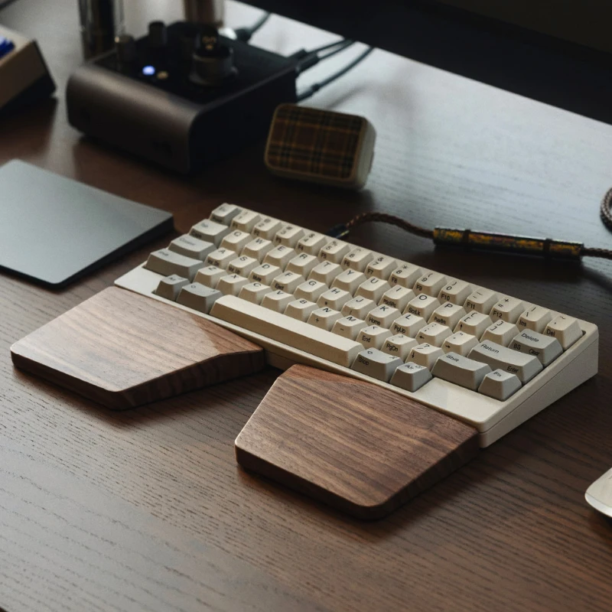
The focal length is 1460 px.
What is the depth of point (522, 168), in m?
1.171
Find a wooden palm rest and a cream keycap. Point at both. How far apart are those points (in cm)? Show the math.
Wooden palm rest: pixel (135, 351), depth ≈ 93.2 cm
Cream keycap: pixel (287, 330), depth ≈ 93.2 cm
Difference in the image plane ≈ 9.8 cm
Depth difference = 93.2 - 93.2 = 0.0 cm
Distance = sqrt(difference in the image plane^2 + depth difference^2) = sqrt(9.8^2 + 0.0^2) = 9.8 cm
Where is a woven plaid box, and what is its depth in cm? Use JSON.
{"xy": [320, 146], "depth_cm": 112.0}
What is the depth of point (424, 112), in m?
1.265
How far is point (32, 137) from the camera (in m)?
1.216
